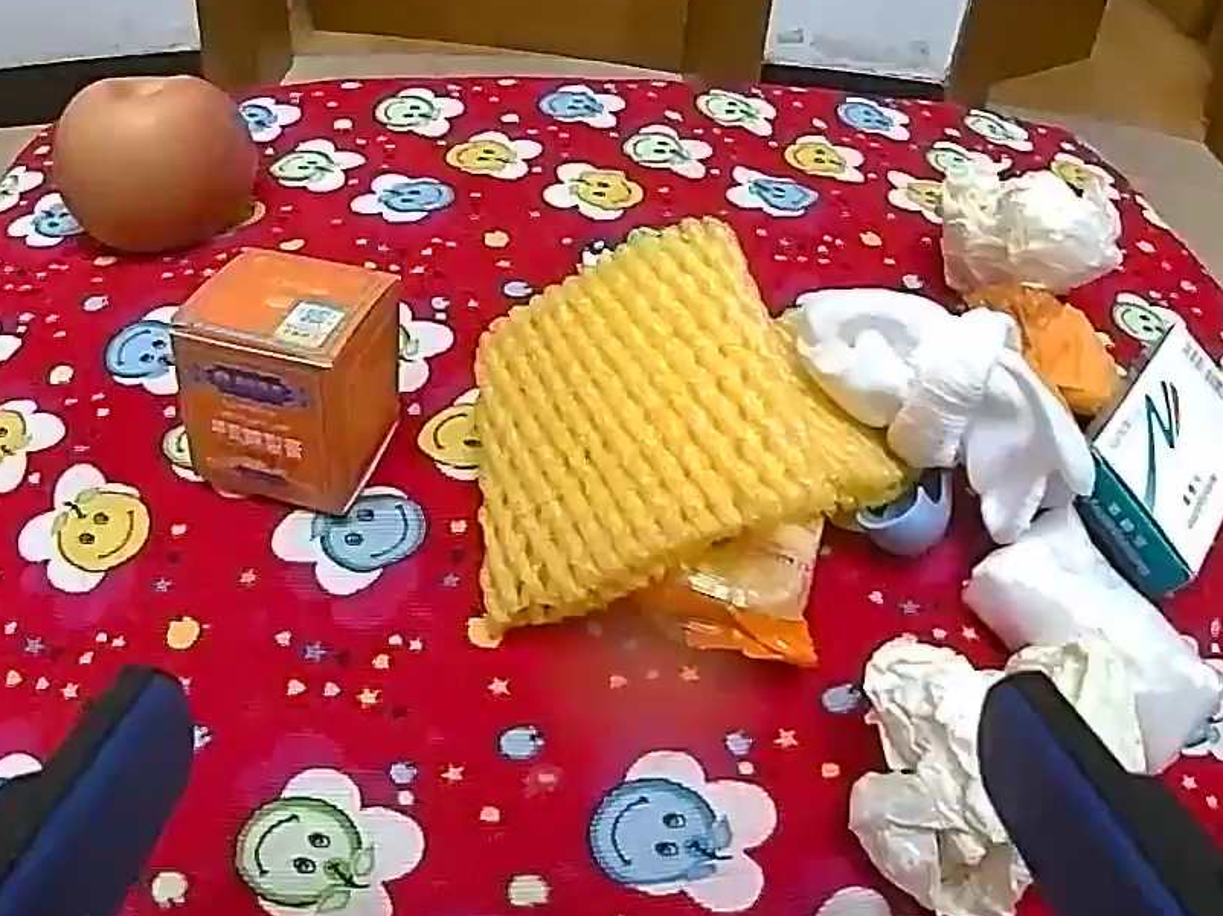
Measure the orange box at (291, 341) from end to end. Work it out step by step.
True size: about 6.3 cm
Opposite edges: (259, 498), (309, 256)
Apparent size = sqrt((309 - 259)^2 + (498 - 256)^2) = 247 px
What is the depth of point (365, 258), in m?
0.317
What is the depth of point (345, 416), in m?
0.220
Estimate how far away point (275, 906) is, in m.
0.160
